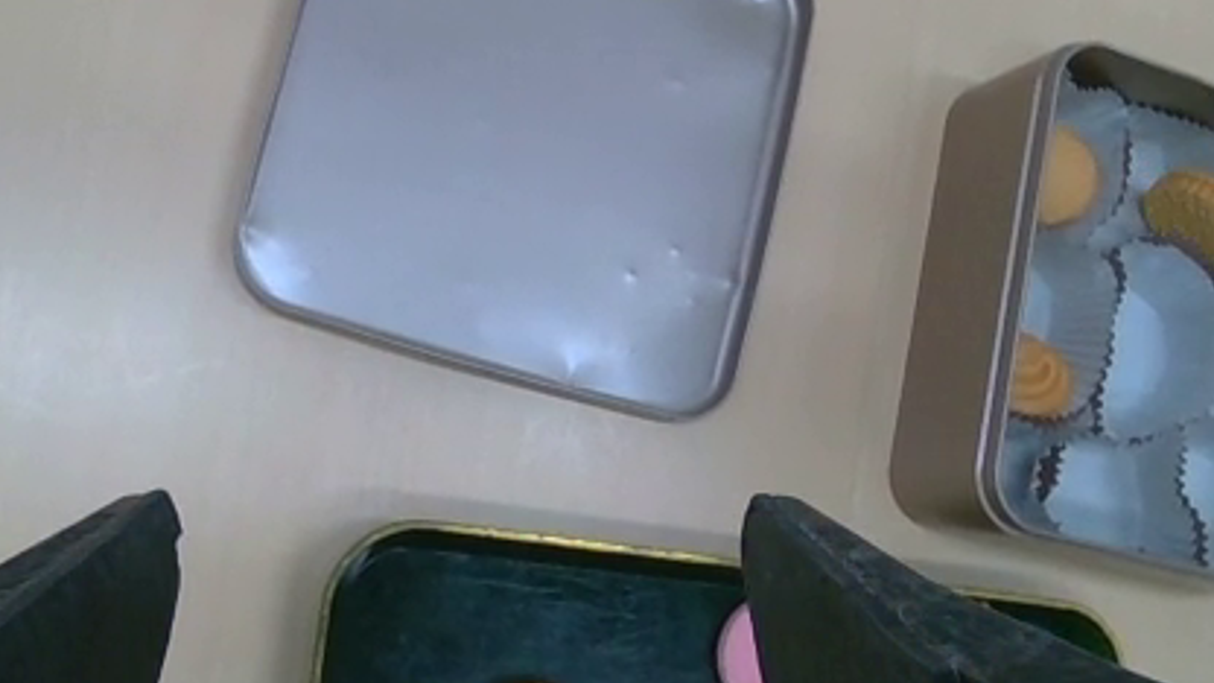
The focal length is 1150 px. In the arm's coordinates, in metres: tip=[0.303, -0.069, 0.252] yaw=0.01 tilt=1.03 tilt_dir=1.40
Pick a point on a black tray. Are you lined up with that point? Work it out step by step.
Black tray: at (447, 617)
Spot straight below the gripper: (287, 523)
Error right in the picture ≈ 0.055 m
Error up in the picture ≈ -0.033 m
Picture right, in the arm's axes = (cos(yaw), sin(yaw)) = (cos(0.01), sin(0.01)) = (1.000, 0.010)
Picture up, in the arm's axes = (-sin(yaw), cos(yaw)) = (-0.010, 1.000)
Move = error right · picture right + error up · picture up = 0.055 · (1.000, 0.010) + (-0.033) · (-0.010, 1.000) = (0.055, -0.032) m
Goal = tip + move = (0.303, -0.069) + (0.055, -0.032) = (0.358, -0.101) m
Distance to move = √(0.055² + (-0.032)²) = 0.064 m
Lined up (within 0.02 m)? 0.064 ≥ 0.02, so no
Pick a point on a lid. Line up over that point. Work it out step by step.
Lid: at (517, 173)
Spot straight below the gripper: (287, 523)
Error right in the picture ≈ 0.078 m
Error up in the picture ≈ 0.123 m
Picture right, in the arm's axes = (cos(yaw), sin(yaw)) = (cos(0.01), sin(0.01)) = (1.000, 0.010)
Picture up, in the arm's axes = (-sin(yaw), cos(yaw)) = (-0.010, 1.000)
Move = error right · picture right + error up · picture up = 0.078 · (1.000, 0.010) + 0.123 · (-0.010, 1.000) = (0.077, 0.124) m
Goal = tip + move = (0.303, -0.069) + (0.077, 0.124) = (0.380, 0.055) m
Distance to move = √(0.077² + 0.124²) = 0.146 m
Lined up to begin with (within 0.02 m)? 0.146 ≥ 0.02, so no
